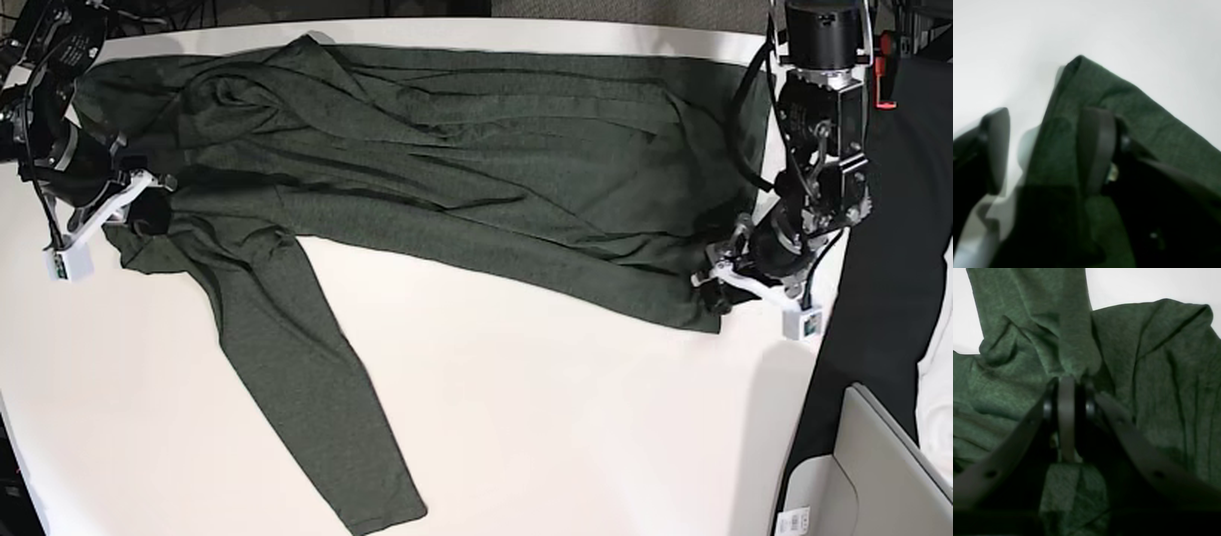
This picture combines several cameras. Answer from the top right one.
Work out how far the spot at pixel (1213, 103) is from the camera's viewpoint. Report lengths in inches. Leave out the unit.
8.3

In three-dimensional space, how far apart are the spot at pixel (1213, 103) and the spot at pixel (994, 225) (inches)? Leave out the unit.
8.4

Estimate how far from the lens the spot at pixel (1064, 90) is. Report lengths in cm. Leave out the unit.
13.6

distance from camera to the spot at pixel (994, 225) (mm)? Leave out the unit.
111

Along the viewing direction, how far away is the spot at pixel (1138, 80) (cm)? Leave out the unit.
17.4

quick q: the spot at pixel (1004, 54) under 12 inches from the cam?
Yes

